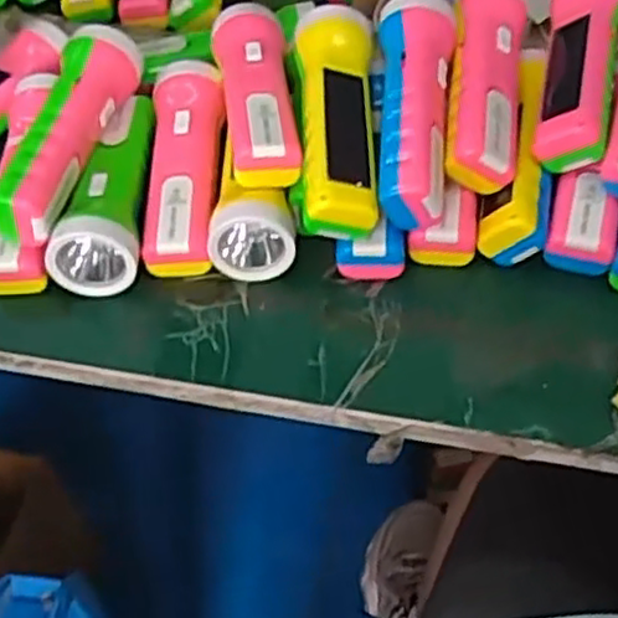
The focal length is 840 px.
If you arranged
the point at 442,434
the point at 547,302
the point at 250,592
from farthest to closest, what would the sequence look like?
the point at 250,592, the point at 547,302, the point at 442,434

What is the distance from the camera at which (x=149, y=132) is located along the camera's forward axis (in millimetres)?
589

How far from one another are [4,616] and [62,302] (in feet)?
0.769

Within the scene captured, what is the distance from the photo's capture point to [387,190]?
1.588ft

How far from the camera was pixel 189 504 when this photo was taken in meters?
1.380

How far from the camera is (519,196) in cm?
50.7

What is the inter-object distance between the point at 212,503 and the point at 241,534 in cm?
6.7

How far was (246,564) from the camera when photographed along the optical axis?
53.71 inches

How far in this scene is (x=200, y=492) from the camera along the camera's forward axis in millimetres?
1380

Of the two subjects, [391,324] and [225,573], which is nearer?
[391,324]

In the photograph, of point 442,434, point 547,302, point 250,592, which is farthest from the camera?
point 250,592

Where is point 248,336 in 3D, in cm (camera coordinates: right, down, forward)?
(-3.6, 1.6, 50.7)

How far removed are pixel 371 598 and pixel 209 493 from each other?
0.472 m

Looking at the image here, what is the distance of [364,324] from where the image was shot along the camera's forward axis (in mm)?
509

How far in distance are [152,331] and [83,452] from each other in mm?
853

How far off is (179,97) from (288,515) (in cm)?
94.9

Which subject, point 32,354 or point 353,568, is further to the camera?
point 353,568

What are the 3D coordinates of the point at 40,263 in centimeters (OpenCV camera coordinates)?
(-16.2, -2.8, 51.9)

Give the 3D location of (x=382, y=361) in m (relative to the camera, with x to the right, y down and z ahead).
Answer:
(0.043, 0.031, 0.493)

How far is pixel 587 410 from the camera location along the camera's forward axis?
46.1cm

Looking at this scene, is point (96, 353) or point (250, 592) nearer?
point (96, 353)

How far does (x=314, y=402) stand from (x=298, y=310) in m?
0.064

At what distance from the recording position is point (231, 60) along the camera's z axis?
0.569 meters
